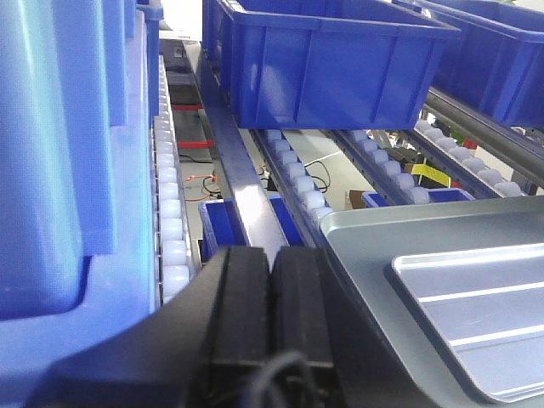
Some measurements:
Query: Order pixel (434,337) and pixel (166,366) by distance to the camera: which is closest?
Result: pixel (166,366)
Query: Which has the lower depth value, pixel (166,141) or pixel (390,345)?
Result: pixel (390,345)
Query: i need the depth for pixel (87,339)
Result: 10.8 cm
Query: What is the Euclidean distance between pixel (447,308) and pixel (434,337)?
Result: 4.9 cm
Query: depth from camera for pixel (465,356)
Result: 30.9 cm
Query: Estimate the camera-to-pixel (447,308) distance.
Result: 35.2 cm
